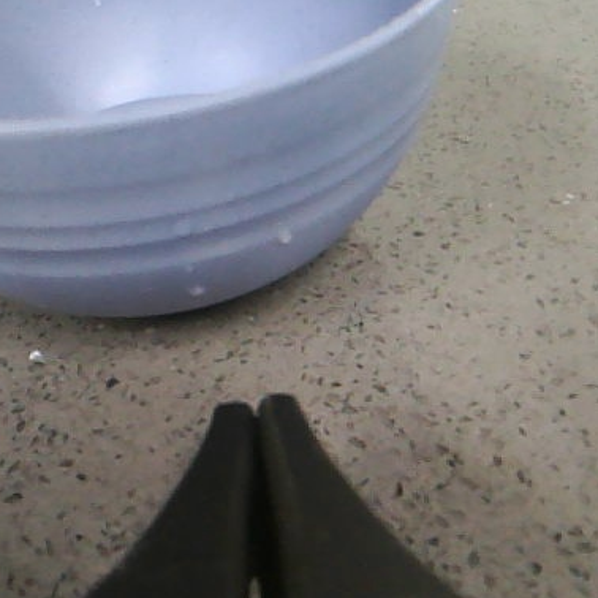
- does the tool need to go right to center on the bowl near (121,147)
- Nope.
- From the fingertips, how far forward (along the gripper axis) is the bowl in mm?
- Approximately 19 millimeters.
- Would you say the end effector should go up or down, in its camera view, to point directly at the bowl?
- Up.
